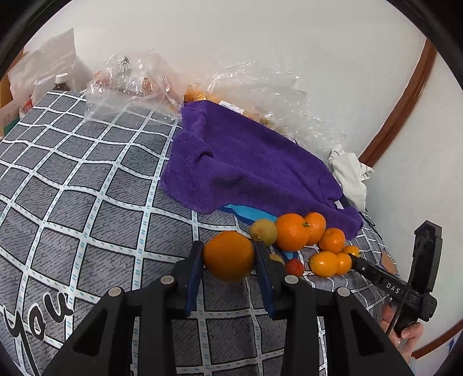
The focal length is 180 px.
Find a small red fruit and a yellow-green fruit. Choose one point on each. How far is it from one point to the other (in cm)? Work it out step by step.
Small red fruit: at (294, 267), depth ≈ 14.8 cm
Yellow-green fruit: at (263, 231), depth ≈ 16.2 cm
Difference across the image ≈ 4.3 cm
Depth difference = 16.2 - 14.8 = 1.4 cm
Distance = √(difference across the image² + depth difference²) = √(4.3² + 1.4²) = 4.5 cm
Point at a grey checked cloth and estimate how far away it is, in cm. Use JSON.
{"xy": [86, 208], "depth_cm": 10.5}
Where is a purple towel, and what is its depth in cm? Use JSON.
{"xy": [246, 162], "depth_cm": 26.1}
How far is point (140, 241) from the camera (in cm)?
11.4
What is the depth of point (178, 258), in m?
0.121
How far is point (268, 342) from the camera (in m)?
0.098
